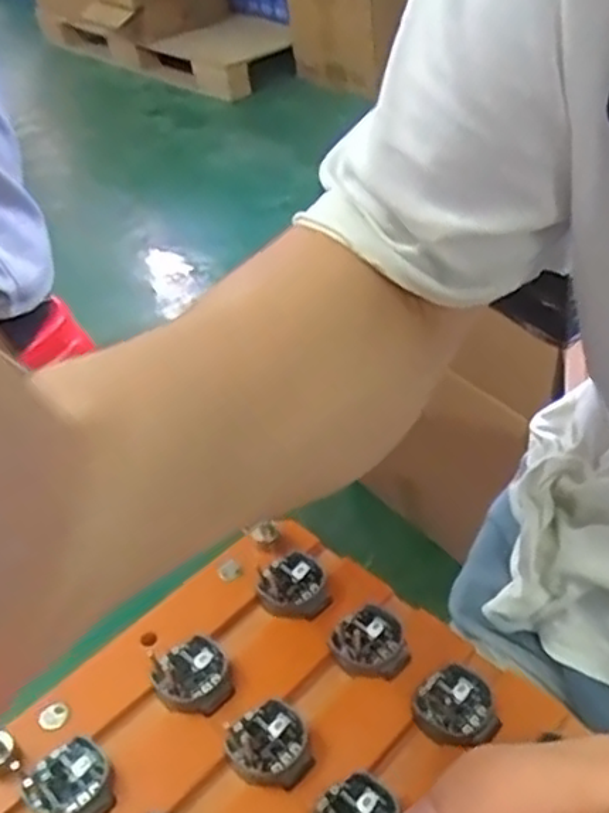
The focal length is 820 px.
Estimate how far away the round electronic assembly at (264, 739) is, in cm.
27.5
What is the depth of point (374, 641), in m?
0.299
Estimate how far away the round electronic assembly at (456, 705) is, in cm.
28.4
